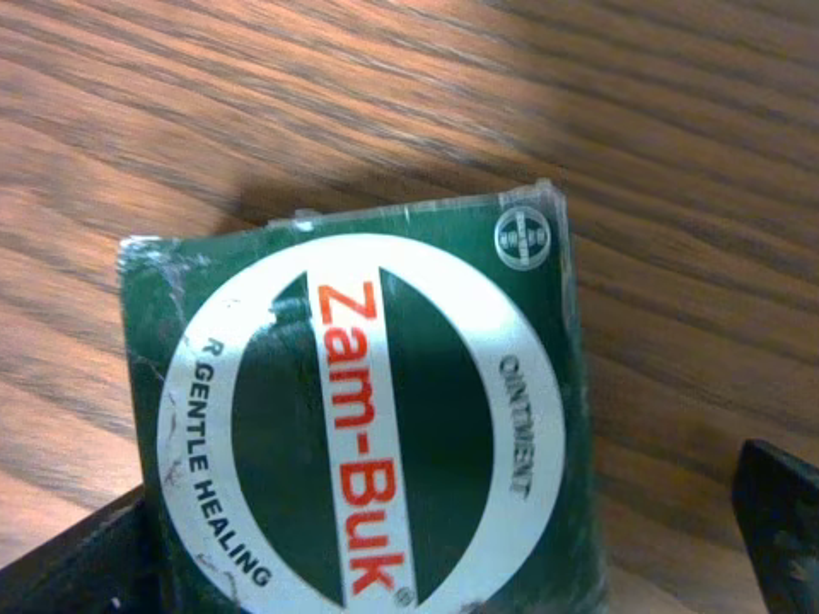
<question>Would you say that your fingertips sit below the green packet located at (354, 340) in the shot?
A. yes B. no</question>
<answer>A</answer>
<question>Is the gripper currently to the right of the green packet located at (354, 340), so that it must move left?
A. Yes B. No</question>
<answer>A</answer>
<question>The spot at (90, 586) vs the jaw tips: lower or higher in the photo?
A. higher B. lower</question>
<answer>B</answer>
